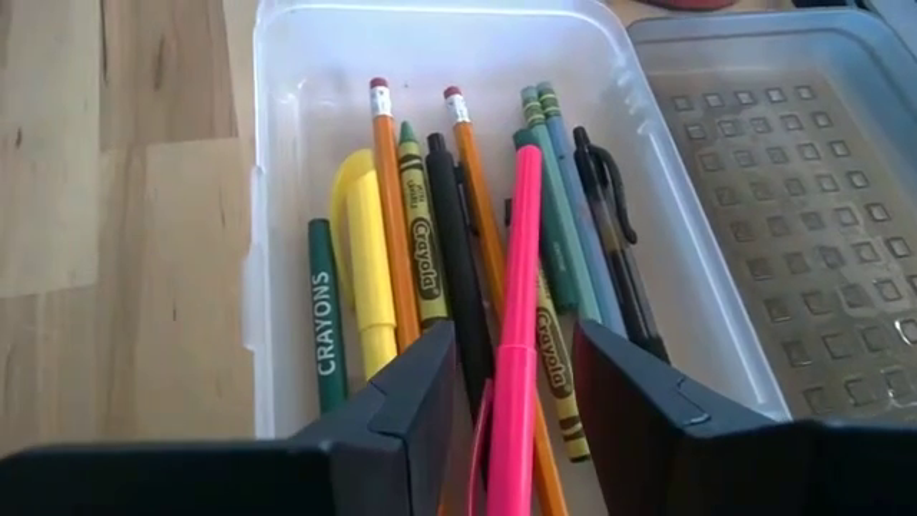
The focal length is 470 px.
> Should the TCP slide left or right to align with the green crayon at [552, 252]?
right
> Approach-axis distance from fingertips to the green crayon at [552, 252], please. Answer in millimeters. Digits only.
61
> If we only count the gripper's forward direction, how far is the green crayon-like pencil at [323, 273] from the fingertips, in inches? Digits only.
1.6
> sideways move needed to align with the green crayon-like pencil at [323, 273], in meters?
0.056 left
